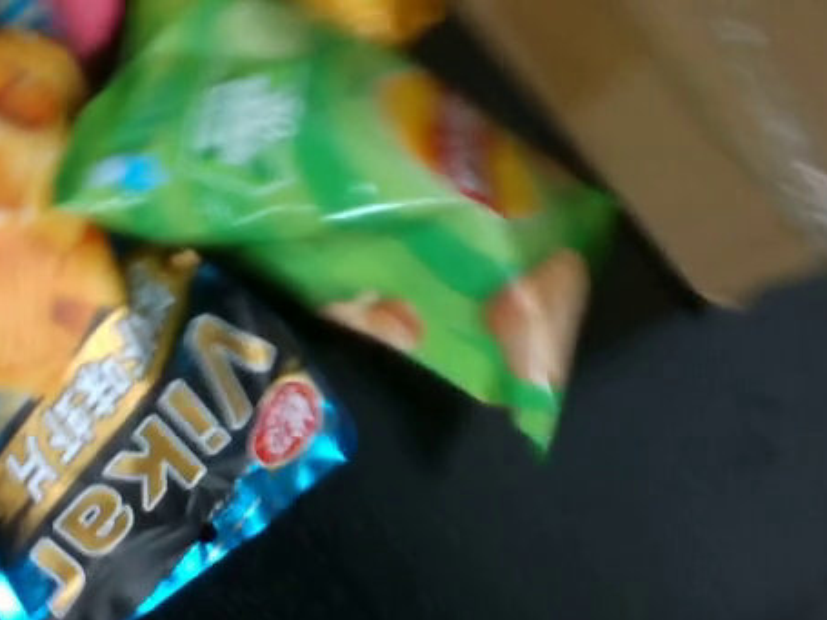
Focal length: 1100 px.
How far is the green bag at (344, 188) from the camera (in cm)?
37.7
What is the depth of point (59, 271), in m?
0.35
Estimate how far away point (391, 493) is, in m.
0.44
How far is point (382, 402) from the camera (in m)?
0.44
